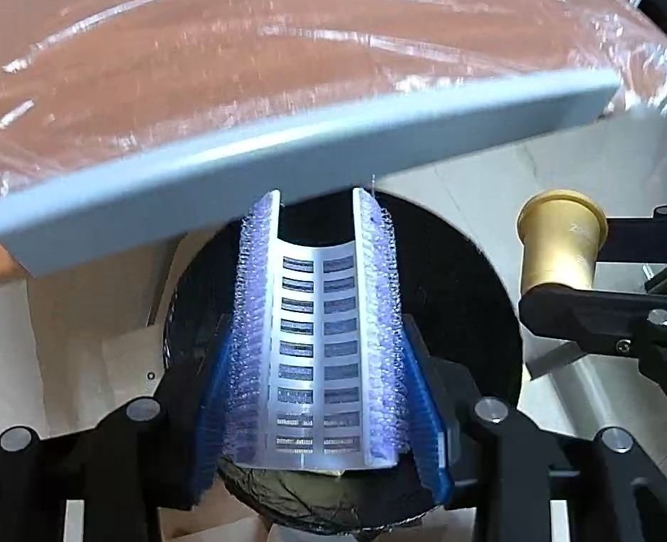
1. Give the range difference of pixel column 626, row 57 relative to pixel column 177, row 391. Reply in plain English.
Around 15 cm, I think.
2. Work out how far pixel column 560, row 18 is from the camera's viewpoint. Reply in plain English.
Around 24 cm.
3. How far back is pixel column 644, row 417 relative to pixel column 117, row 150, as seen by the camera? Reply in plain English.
Around 77 cm, I think.
